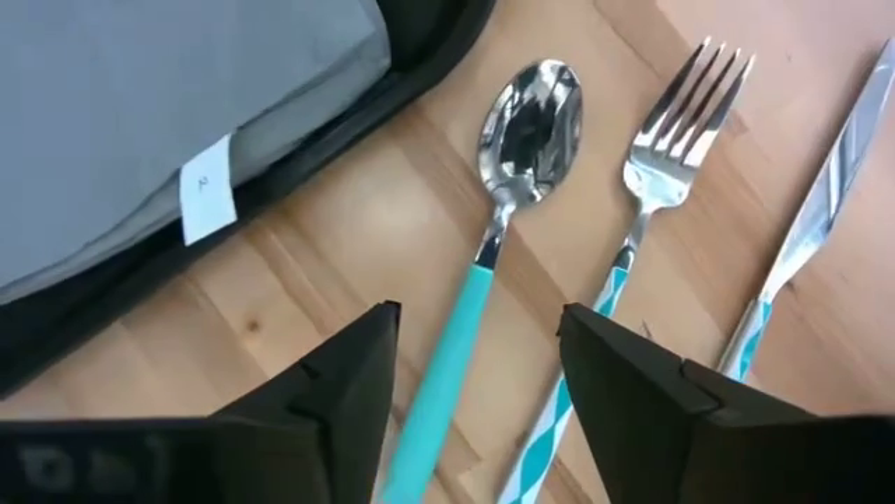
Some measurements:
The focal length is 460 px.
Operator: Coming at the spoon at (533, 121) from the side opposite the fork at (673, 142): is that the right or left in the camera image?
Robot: left
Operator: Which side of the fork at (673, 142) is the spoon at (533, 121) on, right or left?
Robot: left
